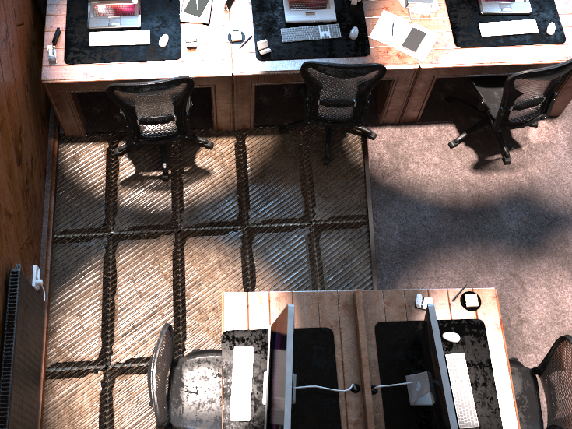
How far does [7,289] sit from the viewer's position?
4.21 meters

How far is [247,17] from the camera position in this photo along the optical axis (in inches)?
207

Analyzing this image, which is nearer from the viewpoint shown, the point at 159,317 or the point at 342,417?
the point at 342,417

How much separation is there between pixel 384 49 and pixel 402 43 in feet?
0.45

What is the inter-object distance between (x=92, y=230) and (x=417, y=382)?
8.79ft

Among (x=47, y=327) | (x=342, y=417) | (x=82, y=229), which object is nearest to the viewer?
(x=342, y=417)

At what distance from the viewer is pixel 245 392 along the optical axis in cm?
400

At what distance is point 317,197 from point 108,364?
2034 mm

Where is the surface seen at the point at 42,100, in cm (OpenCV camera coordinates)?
(-189, -88, 533)

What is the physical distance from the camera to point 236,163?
556cm

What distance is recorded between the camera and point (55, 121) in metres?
5.55

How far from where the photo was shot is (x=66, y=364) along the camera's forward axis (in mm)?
4763

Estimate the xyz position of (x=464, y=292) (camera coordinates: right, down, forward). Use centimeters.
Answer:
(112, 49, 439)

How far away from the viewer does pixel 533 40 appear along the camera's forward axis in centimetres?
530

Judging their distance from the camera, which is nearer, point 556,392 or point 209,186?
point 556,392

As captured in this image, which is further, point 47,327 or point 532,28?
point 532,28

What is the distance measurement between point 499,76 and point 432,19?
70cm

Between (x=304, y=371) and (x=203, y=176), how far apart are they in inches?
79.4

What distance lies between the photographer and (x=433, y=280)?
5.20 meters

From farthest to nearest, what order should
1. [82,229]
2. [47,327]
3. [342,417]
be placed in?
[82,229] > [47,327] > [342,417]

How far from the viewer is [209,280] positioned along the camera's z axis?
16.7 ft

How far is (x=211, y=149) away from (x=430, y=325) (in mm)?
2596

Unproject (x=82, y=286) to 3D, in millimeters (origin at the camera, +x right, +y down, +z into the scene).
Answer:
(-1500, 528, 5027)
